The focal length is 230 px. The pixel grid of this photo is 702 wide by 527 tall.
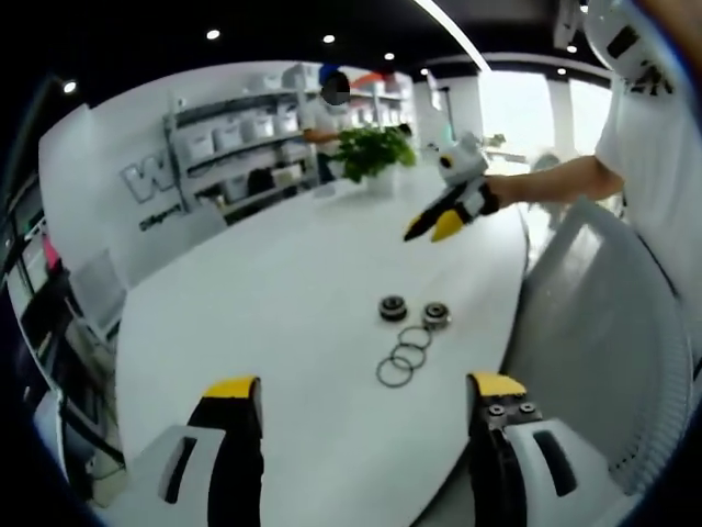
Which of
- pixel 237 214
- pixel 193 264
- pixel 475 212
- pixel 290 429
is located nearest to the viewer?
pixel 290 429

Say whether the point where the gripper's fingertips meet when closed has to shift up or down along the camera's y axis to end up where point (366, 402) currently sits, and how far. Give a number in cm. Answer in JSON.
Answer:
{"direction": "down", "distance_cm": 9.0}

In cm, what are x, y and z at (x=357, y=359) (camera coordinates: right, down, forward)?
(-0.2, 11.6, 28.7)

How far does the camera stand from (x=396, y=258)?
1.603 ft

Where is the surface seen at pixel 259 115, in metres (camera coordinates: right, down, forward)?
(-1.210, -1.879, 2.217)

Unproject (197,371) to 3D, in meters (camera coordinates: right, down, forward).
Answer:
(-0.264, 0.168, 0.291)

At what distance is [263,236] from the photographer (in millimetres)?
779

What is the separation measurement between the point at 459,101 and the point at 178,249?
5.861 meters

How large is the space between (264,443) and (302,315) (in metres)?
0.222

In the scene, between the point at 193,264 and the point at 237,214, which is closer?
the point at 193,264

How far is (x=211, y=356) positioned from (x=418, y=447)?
0.342 metres

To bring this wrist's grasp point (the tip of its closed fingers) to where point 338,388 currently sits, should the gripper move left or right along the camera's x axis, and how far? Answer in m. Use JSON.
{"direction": "left", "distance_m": 0.027}

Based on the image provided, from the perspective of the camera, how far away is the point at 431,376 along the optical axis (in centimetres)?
24.5

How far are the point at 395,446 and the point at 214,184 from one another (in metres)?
2.798

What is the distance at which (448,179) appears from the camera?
342mm

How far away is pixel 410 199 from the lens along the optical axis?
2.787ft

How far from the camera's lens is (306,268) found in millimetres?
520

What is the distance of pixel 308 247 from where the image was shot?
0.617 meters

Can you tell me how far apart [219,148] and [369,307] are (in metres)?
2.138

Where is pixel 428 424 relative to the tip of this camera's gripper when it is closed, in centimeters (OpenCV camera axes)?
(6.9, 10.1, 7.9)

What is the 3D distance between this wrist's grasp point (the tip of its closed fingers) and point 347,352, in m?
0.192

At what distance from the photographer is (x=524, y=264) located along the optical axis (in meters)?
0.385

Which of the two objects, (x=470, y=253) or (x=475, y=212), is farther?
(x=470, y=253)

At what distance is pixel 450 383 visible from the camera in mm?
230

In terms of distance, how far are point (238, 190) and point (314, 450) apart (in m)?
2.430

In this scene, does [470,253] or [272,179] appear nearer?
[470,253]

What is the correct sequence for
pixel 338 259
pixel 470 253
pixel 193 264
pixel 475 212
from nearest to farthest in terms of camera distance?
pixel 475 212 → pixel 470 253 → pixel 338 259 → pixel 193 264
